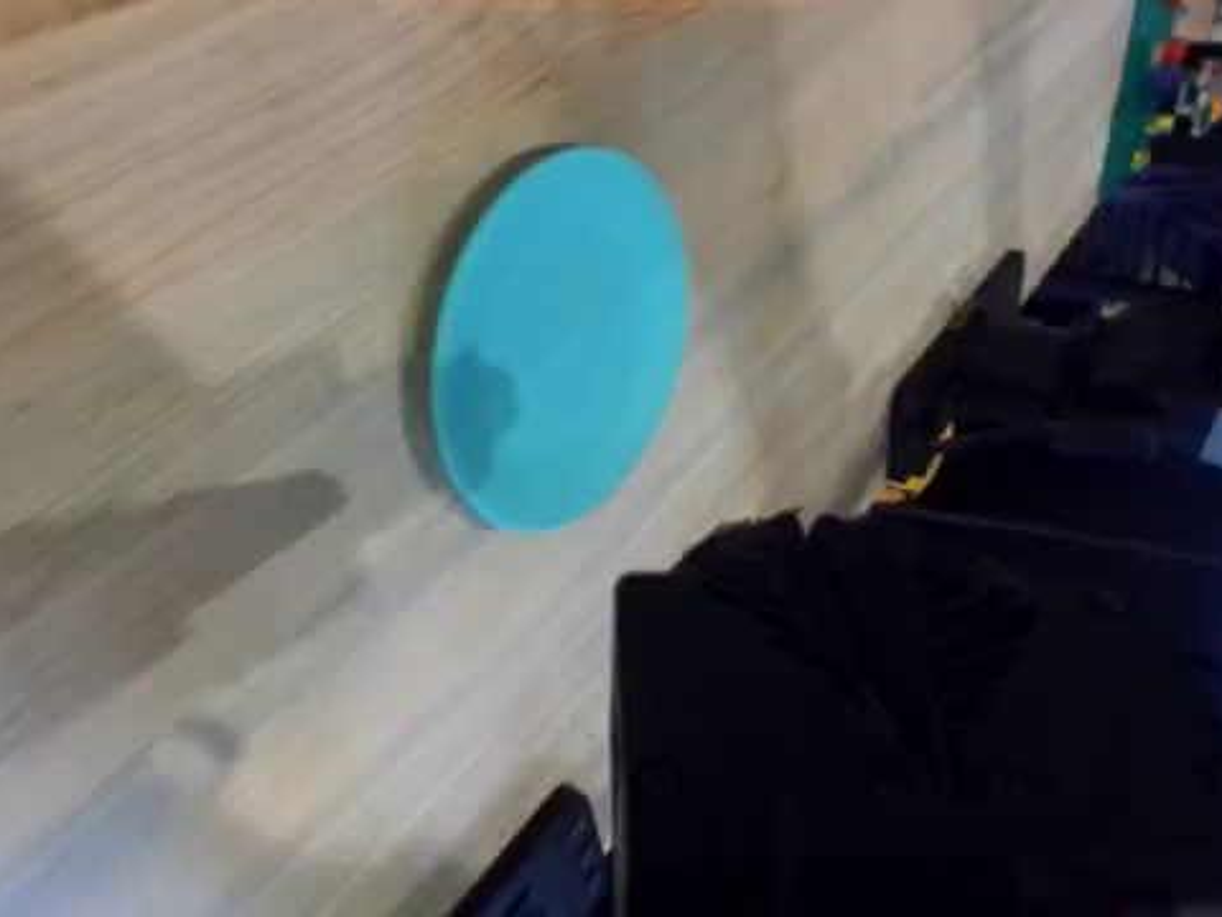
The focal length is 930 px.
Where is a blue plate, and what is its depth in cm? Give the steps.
Location: (558, 352)
Endpoints: (522, 527), (598, 150)
Size in pixels = sqrt((598 - 522)^2 + (527 - 150)^2) = 385 px
True size: about 11.2 cm
Depth = focal length * true size / size in pixels = 930 * 11.2 / 385 = 27.1 cm
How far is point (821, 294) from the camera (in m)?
0.422
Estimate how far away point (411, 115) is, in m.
0.216
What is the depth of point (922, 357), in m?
0.557
